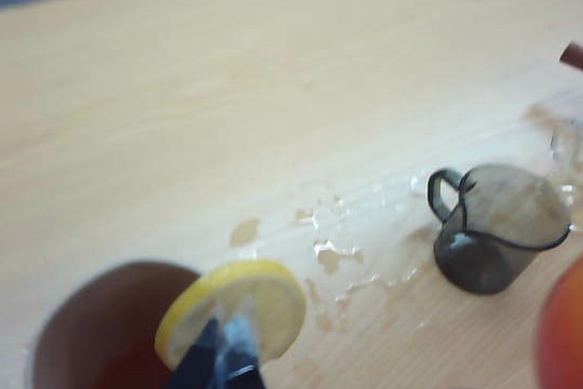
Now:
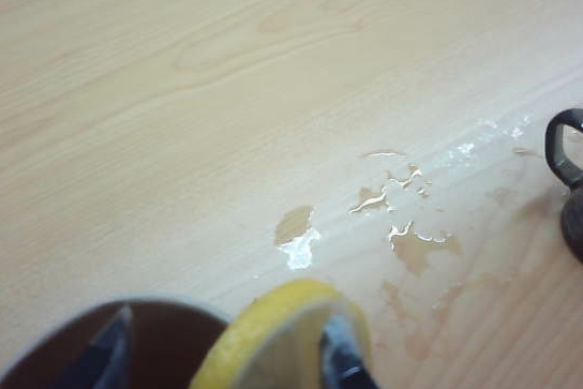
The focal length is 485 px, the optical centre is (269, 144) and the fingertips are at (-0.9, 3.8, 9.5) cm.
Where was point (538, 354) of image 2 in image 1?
[405, 333]
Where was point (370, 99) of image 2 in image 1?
[311, 143]
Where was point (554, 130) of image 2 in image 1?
[433, 181]
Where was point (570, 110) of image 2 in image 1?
[445, 168]
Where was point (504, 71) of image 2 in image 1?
[412, 132]
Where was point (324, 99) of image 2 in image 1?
[276, 139]
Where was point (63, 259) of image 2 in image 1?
[64, 243]
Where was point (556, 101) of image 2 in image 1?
[446, 160]
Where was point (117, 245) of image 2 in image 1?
[109, 236]
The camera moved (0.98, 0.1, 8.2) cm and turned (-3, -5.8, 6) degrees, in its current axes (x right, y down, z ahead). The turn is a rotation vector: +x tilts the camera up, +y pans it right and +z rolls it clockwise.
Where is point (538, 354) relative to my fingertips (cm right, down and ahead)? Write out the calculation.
Match in image 1: (405, 333)
Lens distortion: small
Without the rotation = (405, 333) rotated by (3, 5.8, -6) degrees = (475, 293)
Disparity in x = 475 - 538 = -63 px
Pixels from centre = 475 - 269 = 206 px
Depth = (focal length * move right - pixels from centre * move ahead) / disparity = (485 * 0.98 - 206 * 8.2) / (-63) = (475.3 - 1689.2) / (-63) = -1213.9 / (-63) = 19.3 cm
Right of the camera = (x - centre x) * depth / focal length = (538 - 269) * 19.3 / 485 = 10.7 cm
Down from the camera = (y - centre y) * depth / focal length = (354 - 144) * 19.3 / 485 = 8.4 cm
Offset = (right, down, depth) - fingertips = (10.7, 8.4, 19.3) - (-0.9, 3.8, 9.5) = (11.6, 4.6, 9.8) cm
Between the fingers? no
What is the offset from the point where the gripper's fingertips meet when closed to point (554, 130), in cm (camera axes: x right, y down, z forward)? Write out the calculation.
Match in image 1: (433, 181)
Lens distortion: small
Without the rotation = (433, 181) rotated by (3, 5.8, -6) degrees = (491, 136)
Disparity in x = 491 - 554 = -63 px
Pixels from centre = 491 - 269 = 222 px
Depth = (focal length * move right - pixels from centre * move ahead) / disparity = (485 * 0.98 - 222 * 8.2) / (-63) = (475.3 - 1820.4) / (-63) = -1345.1 / (-63) = 21.4 cm
Right of the camera = (x - centre x) * depth / focal length = (554 - 269) * 21.4 / 485 = 12.6 cm
Down from the camera = (y - centre y) * depth / focal length = (130 - 144) * 21.4 / 485 = -0.6 cm
Offset = (right, down, depth) - fingertips = (12.6, -0.6, 21.4) - (-0.9, 3.8, 9.5) = (13.5, -4.4, 11.9) cm
Between the fingers? no
